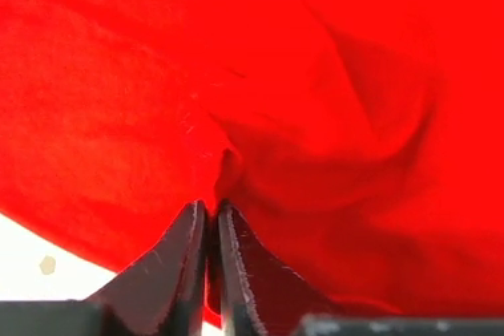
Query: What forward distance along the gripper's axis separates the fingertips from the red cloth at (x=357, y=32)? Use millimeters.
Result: Approximately 58 mm
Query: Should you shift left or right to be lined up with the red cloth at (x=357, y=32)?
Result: Right
